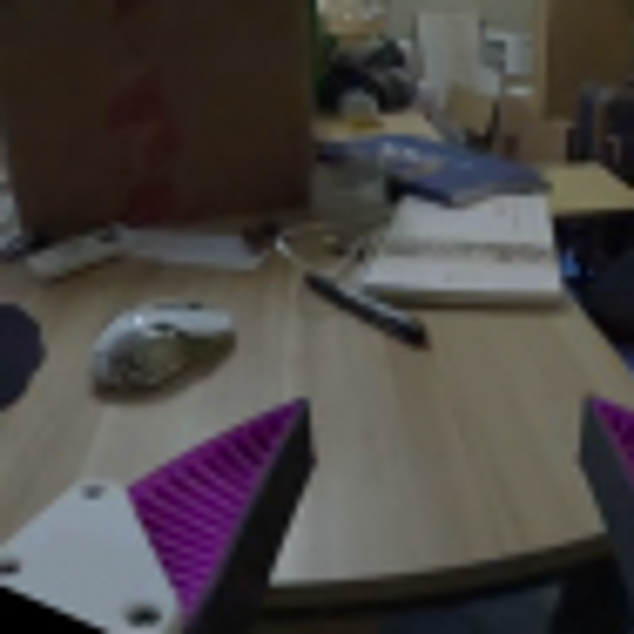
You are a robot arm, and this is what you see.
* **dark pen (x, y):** (374, 313)
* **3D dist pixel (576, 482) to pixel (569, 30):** 211.0 cm
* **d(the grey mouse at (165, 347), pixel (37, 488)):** 15.6 cm
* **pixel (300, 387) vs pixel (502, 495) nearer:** Pixel (502, 495)
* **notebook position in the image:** (475, 266)
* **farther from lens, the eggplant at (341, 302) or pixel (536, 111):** Not in view
